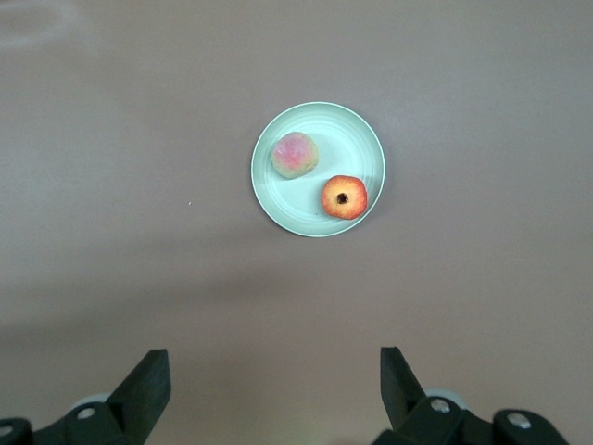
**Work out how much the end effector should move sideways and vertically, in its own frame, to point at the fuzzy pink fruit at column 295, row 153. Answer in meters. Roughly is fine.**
Right by 0.01 m, up by 0.12 m.

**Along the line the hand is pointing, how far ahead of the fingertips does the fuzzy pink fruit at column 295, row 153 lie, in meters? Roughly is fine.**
0.41 m.

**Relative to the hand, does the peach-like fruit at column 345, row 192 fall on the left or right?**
Right.

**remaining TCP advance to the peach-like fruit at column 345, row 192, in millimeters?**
402 mm.

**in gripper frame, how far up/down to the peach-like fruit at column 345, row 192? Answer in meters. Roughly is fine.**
Up by 0.06 m.

